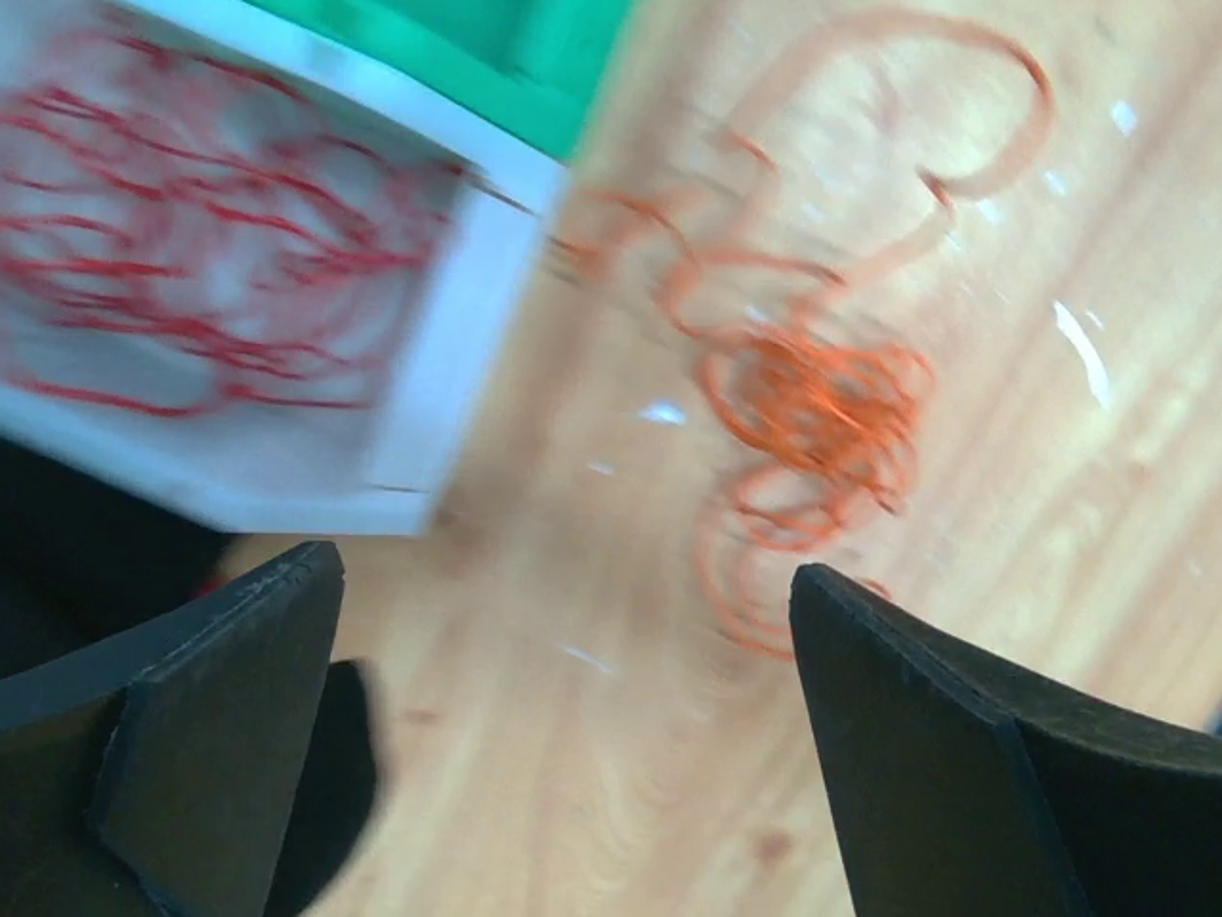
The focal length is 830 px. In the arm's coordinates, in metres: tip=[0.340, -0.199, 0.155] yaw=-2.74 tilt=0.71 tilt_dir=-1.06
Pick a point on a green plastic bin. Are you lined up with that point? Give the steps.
Green plastic bin: at (508, 56)
Spot straight below the gripper: (606, 454)
Gap right in the image ≈ -0.026 m
Gap up in the image ≈ 0.115 m
Image right, in the arm's axes = (cos(yaw), sin(yaw)) = (cos(-2.74), sin(-2.74)) = (-0.920, -0.391)
Image up, in the arm's axes = (-sin(yaw), cos(yaw)) = (0.391, -0.920)
Move = gap right × image right + gap up × image up = -0.026 × (-0.920, -0.391) + 0.115 × (0.391, -0.920) = (0.069, -0.096) m
Goal = tip + move = (0.340, -0.199) + (0.069, -0.096) = (0.409, -0.295) m
Length of the move = √(0.069² + (-0.096)²) = 0.118 m
Lined up (within 0.02 m)? 0.118 ≥ 0.02, so no
